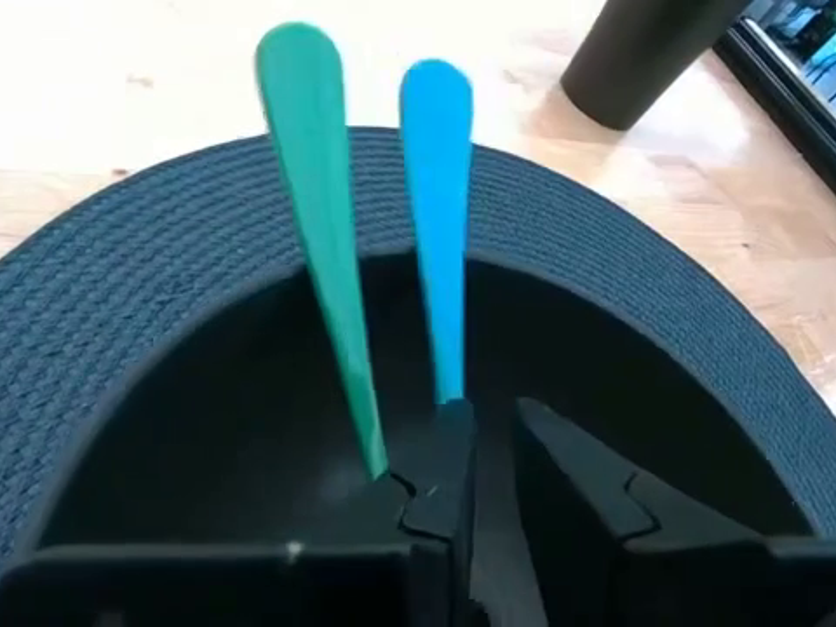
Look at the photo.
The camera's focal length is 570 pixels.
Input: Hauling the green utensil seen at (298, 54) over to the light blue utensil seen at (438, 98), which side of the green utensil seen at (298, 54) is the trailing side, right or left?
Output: left
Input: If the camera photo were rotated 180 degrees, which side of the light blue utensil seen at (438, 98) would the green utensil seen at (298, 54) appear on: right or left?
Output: right
